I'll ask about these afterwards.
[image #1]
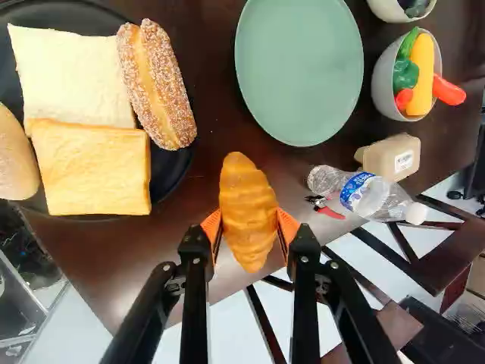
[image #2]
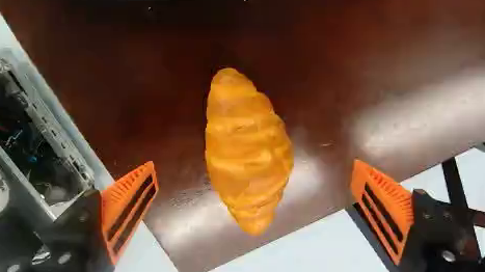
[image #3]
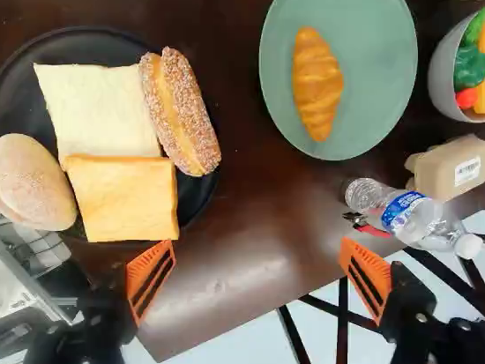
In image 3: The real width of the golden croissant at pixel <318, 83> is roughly 6.5 cm.
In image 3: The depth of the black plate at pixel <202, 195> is 30.1 cm.
